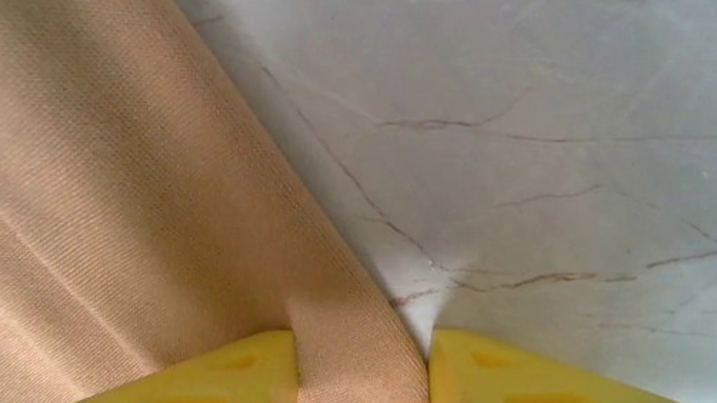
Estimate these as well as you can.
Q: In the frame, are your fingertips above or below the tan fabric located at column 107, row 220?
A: below
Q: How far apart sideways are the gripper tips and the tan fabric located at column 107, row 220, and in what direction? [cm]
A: left 3.6 cm
